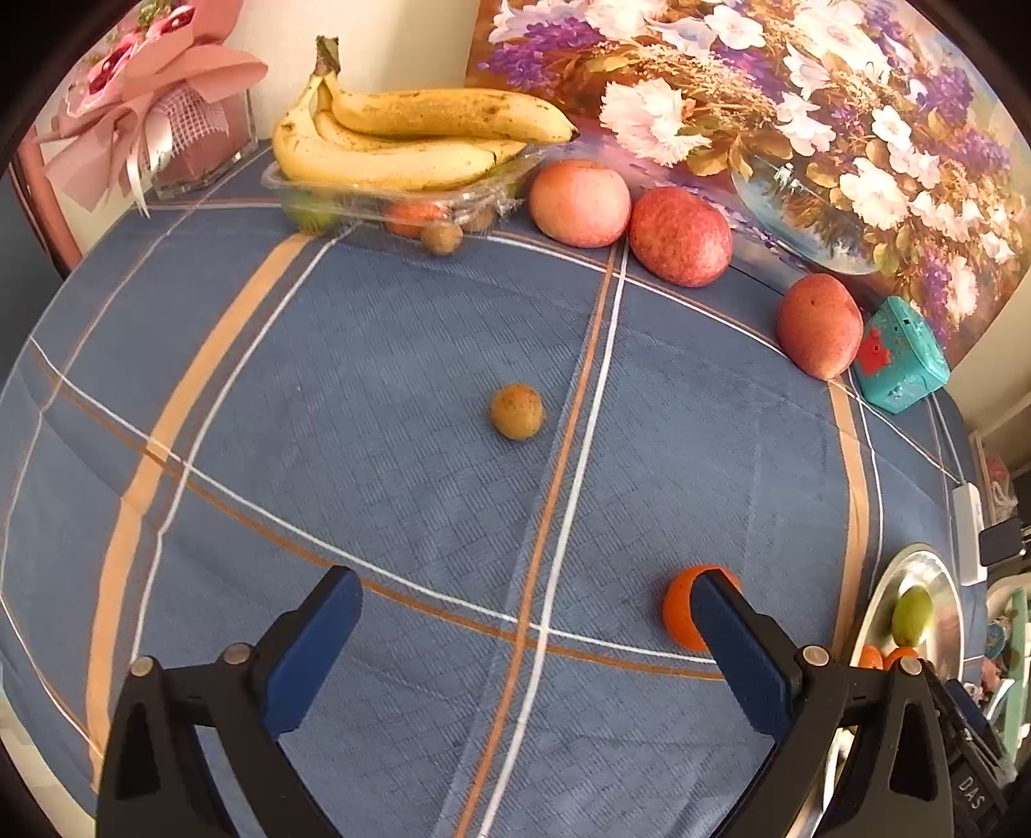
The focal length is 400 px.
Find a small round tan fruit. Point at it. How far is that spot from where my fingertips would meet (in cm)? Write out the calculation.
Where the fingertips would meet: at (520, 555), depth: about 13.1 cm
Small round tan fruit: at (517, 411), depth: about 17.5 cm
Ahead = object depth - fingertip depth = 17.5 - 13.1 = 4.4 cm
Right of the fingertips: about -0.2 cm
Down from the fingertips: about -5.3 cm
Total distance = sqrt(ahead^2 + right^2 + down^2) = sqrt(4.4^2 + (-0.2)^2 + (-5.3)^2) = 6.9 cm
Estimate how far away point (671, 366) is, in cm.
21.7
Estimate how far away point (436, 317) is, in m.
0.209
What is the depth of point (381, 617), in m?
0.149
